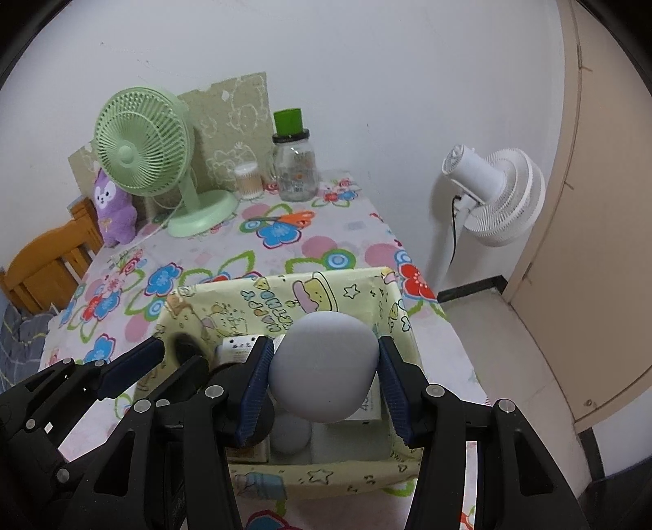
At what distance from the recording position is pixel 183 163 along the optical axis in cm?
33.7

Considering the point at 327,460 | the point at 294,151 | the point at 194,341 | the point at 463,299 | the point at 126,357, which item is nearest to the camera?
the point at 126,357

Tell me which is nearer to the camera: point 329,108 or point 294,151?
point 294,151

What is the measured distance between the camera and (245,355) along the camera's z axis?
21.5 centimetres

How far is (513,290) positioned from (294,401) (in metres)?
1.374

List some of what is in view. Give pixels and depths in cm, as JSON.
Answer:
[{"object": "yellow box", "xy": [285, 289], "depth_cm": 20.2}, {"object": "floral-clothed table", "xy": [212, 261], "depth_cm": 38.2}, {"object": "green fan", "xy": [179, 162], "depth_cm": 33.0}]

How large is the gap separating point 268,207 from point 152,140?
0.885 ft

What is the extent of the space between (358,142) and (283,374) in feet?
1.976

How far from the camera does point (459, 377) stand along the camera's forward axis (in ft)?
0.705

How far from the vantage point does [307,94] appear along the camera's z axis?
45.3cm

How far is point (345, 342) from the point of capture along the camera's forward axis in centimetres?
10.9

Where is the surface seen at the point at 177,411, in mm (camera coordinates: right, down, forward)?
(-50, 46, 67)

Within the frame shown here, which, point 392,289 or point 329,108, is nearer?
point 392,289

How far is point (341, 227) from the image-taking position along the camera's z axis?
412 mm

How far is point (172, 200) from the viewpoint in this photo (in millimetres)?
549

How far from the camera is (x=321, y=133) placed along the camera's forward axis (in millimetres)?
526

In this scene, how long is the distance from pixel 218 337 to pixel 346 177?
468mm

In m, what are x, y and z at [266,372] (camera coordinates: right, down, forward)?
(-0.025, 0.041, 0.104)
